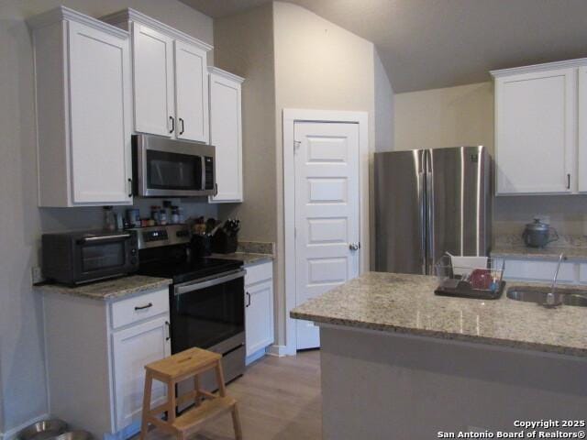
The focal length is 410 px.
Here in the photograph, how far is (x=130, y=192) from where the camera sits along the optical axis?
99.8 inches

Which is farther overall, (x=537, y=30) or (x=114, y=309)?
(x=537, y=30)

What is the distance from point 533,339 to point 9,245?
8.18 ft

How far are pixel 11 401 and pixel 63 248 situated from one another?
0.89 meters

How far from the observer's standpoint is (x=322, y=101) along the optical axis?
352cm

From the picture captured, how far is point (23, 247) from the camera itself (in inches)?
90.4

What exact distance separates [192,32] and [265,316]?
8.15 feet

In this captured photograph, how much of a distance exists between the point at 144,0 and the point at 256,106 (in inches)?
44.8

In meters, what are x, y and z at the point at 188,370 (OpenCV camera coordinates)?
(-0.53, 0.76, 2.07)

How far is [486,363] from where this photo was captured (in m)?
1.46

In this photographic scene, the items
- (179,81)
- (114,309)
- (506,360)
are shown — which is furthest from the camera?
(179,81)

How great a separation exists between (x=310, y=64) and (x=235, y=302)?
6.79ft

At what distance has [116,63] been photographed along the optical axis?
7.95 ft

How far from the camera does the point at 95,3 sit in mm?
2680

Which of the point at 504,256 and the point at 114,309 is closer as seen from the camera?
the point at 114,309

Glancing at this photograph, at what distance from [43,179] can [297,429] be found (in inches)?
80.3

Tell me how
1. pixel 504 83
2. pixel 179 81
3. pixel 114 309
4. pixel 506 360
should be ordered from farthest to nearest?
pixel 504 83 > pixel 179 81 > pixel 114 309 > pixel 506 360

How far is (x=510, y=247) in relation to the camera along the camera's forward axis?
3.59m

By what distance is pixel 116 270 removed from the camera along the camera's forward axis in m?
2.40

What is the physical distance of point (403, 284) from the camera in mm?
2049

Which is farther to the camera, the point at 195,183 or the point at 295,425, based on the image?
the point at 195,183

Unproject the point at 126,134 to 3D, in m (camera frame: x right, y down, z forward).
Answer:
(-1.02, -0.52, 2.50)

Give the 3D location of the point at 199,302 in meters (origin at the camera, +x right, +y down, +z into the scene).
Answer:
(-0.61, 0.53, 2.66)
